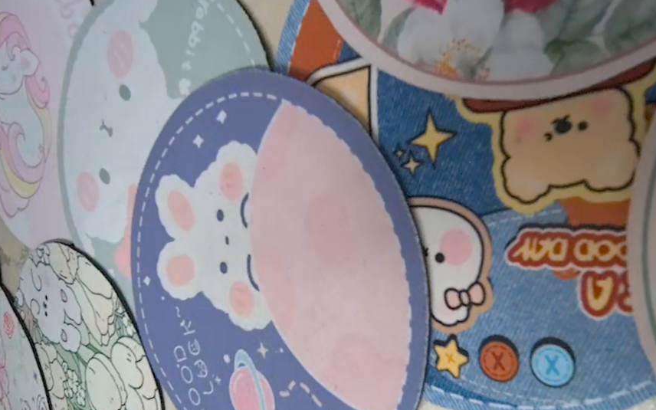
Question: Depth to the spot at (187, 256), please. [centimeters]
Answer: about 26.5 cm

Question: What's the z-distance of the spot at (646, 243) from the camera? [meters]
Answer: about 0.142 m

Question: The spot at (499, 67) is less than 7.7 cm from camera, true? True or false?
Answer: false

